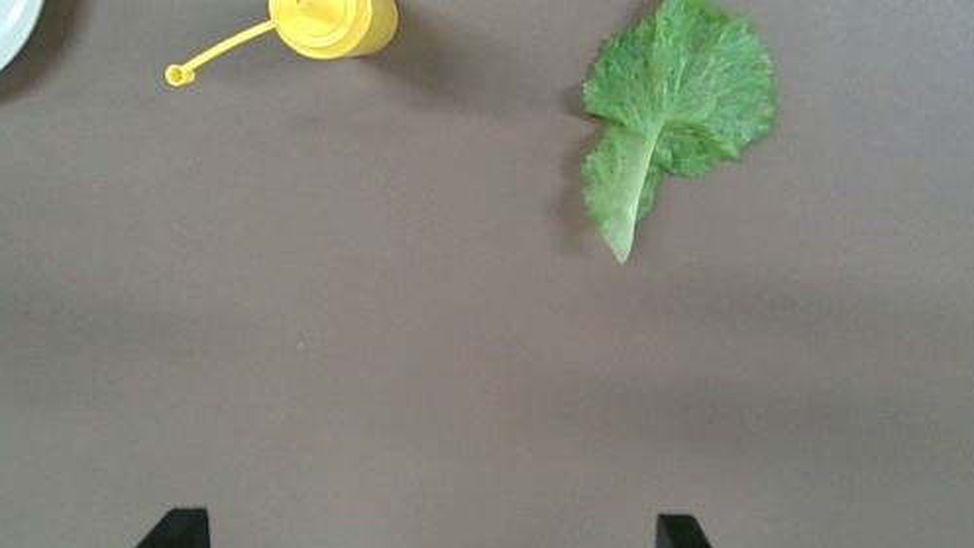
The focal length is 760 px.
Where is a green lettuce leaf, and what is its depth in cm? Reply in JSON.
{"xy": [678, 85], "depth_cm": 48.1}
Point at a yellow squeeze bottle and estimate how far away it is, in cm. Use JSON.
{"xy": [330, 10], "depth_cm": 34.2}
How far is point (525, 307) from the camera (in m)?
0.540
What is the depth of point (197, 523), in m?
0.144
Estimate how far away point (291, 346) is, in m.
0.546
